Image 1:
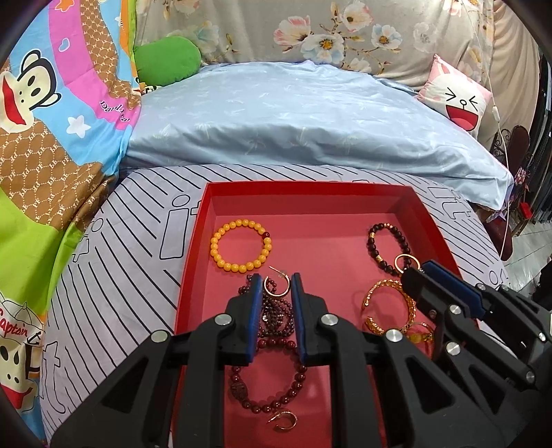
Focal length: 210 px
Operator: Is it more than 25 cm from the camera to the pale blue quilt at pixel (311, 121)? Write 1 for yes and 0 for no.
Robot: 1
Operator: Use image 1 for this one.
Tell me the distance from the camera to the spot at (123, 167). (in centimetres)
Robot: 35.0
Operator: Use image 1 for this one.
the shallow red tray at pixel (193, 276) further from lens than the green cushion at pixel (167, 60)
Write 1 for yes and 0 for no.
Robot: 0
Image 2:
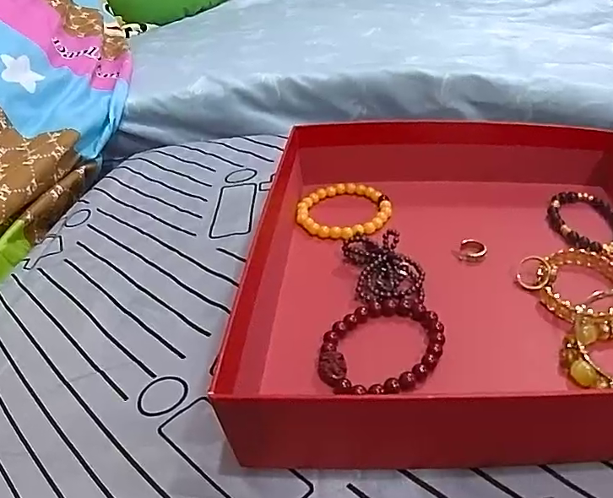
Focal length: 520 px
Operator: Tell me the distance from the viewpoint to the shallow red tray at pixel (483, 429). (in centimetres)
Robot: 16.7
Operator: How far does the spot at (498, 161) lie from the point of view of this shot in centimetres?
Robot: 35.7
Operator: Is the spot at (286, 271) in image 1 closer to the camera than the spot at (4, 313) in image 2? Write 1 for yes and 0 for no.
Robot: 1
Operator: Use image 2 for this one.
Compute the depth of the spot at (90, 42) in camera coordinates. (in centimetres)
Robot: 65.9
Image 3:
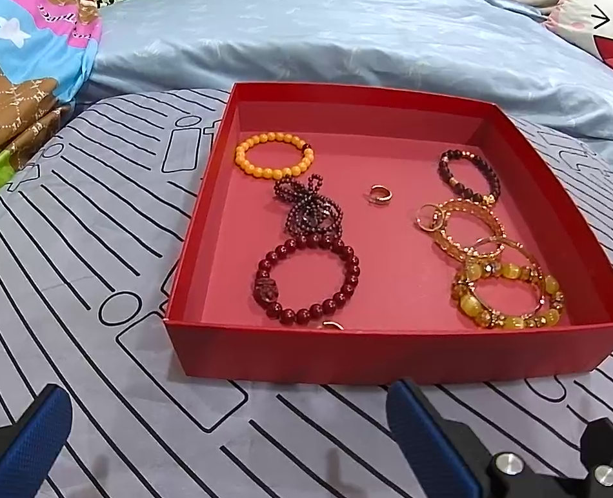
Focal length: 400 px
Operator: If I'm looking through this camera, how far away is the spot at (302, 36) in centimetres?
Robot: 47.5
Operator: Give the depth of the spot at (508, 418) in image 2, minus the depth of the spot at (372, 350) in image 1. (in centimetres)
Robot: 9.9
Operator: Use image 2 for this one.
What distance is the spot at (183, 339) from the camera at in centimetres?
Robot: 27.4
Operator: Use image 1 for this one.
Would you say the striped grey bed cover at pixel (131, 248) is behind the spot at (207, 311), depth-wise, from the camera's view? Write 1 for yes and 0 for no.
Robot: 1
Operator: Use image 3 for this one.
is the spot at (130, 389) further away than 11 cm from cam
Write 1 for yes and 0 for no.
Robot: 1
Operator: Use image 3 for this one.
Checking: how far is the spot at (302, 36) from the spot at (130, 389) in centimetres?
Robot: 47.2
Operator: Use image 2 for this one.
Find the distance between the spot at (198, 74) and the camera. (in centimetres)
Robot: 57.4
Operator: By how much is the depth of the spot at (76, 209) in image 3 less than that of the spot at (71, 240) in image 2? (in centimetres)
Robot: 11.8
